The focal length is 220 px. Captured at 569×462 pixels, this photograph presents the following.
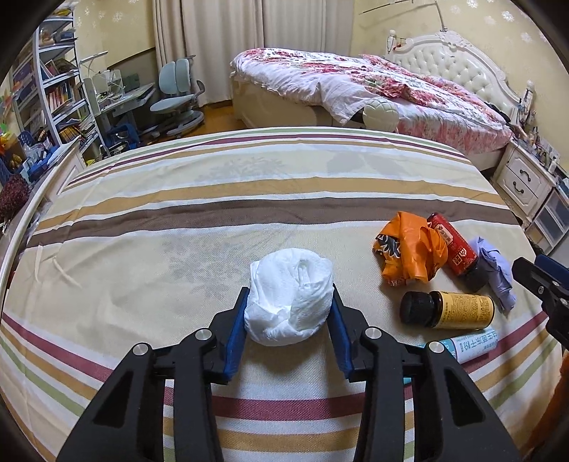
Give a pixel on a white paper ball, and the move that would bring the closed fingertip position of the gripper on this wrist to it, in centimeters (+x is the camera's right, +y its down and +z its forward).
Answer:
(290, 296), offset (0.2, -0.9, -3.6)

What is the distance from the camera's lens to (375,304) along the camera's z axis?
12.4cm

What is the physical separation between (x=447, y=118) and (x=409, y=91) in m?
0.231

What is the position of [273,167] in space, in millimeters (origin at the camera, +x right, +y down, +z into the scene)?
(-14, -75, 220)

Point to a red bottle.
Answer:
(452, 245)

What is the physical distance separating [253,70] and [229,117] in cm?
116.3

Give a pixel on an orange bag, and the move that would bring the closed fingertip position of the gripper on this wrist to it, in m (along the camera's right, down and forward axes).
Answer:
[408, 248], offset (0.068, -0.029, -0.022)

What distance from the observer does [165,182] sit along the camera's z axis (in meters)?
0.213

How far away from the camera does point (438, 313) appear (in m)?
0.098

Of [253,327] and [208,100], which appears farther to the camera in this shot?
[208,100]

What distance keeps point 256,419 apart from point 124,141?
1.788 m

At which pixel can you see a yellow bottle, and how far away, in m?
[448, 309], 0.097 m

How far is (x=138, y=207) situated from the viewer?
18.7 centimetres

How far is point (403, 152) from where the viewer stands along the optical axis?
24.9cm

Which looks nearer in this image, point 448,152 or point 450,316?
point 450,316

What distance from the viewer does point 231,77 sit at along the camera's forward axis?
5.059 feet

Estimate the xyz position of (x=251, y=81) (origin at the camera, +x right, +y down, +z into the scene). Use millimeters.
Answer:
(-202, -890, 989)

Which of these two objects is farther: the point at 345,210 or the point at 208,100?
the point at 208,100

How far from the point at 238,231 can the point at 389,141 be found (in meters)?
0.254

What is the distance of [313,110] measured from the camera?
0.655m

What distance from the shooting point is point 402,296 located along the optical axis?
126 millimetres
